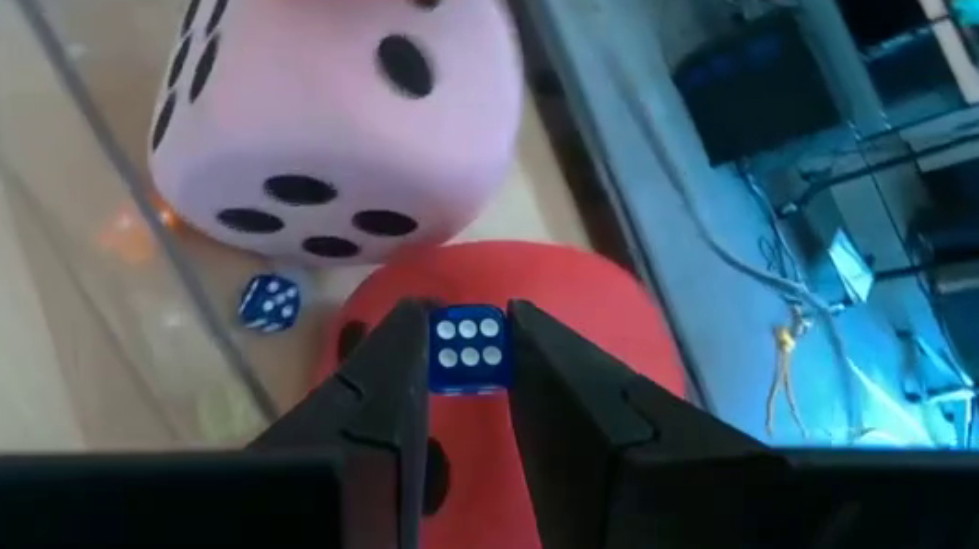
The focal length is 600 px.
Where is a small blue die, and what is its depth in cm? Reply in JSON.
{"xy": [469, 371], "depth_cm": 9.6}
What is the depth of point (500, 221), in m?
0.268
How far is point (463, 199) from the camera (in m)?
0.153
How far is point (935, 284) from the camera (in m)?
2.858
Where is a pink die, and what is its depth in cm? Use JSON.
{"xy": [334, 128], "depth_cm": 12.9}
